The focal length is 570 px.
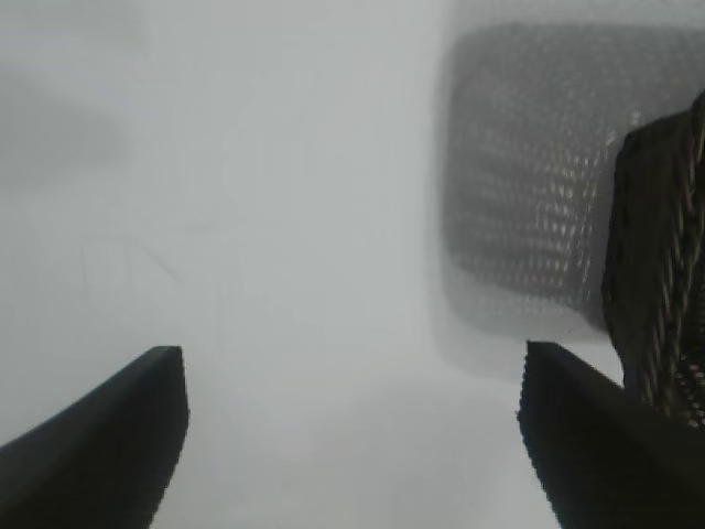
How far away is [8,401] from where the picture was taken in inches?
13.04

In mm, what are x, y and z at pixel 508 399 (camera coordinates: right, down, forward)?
(93, 93, 357)

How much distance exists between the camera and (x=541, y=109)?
32.6cm

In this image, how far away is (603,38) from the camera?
0.321 metres

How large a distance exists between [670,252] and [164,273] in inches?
10.21

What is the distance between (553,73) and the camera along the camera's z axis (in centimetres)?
32.3

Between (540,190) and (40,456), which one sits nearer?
(40,456)

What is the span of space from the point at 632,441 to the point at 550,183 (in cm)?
26.9

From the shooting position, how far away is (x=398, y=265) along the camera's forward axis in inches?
13.24

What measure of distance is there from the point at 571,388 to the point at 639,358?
0.191 metres

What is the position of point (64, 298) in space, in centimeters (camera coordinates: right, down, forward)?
(-16.7, 2.7, 32.4)

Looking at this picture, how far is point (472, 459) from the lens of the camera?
0.363m

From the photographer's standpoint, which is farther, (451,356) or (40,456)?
(451,356)

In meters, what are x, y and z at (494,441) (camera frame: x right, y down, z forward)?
(0.085, 0.121, 0.362)

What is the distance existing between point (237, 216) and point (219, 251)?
2.3 cm

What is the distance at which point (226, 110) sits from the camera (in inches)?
12.33

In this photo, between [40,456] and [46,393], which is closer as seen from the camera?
[40,456]

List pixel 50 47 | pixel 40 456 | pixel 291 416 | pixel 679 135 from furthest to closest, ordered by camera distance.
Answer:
pixel 291 416 > pixel 50 47 > pixel 679 135 > pixel 40 456

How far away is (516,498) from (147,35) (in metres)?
0.354

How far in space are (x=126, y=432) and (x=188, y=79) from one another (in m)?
0.254

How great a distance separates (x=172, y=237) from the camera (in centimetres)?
32.3

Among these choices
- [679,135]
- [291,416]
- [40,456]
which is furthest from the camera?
[291,416]

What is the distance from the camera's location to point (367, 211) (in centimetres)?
32.9
